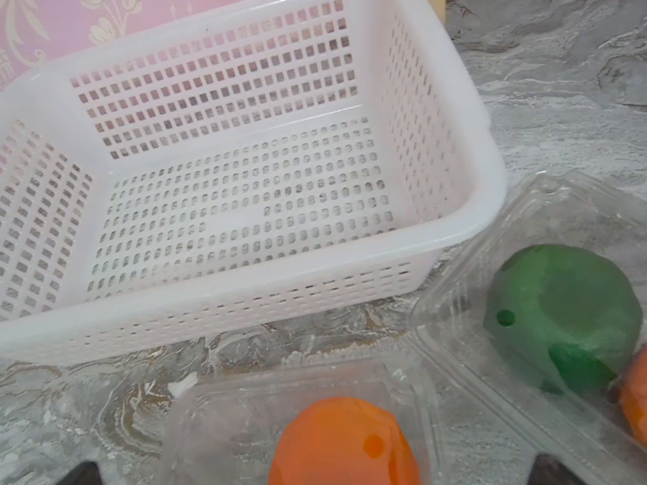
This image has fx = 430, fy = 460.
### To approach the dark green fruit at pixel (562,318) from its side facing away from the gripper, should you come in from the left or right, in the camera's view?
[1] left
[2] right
2

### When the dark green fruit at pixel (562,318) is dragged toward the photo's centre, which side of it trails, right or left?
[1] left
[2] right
2

